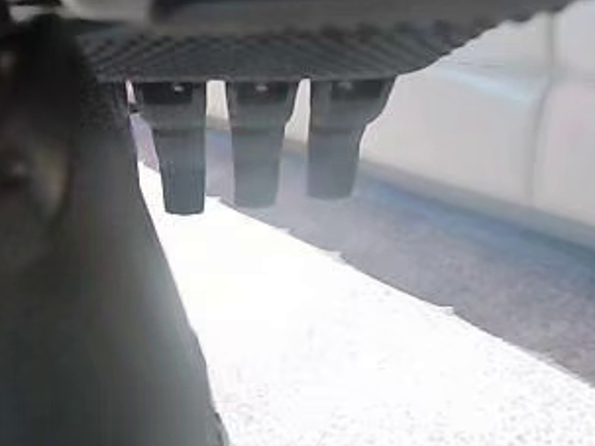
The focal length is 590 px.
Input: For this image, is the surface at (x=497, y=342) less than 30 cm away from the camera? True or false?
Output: false
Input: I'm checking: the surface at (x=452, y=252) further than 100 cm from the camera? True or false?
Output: false
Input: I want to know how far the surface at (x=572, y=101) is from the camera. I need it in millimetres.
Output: 590
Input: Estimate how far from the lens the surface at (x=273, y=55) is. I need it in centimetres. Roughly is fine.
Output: 7
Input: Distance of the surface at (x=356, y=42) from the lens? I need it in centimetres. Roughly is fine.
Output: 7
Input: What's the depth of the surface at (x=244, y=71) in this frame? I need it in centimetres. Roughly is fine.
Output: 8
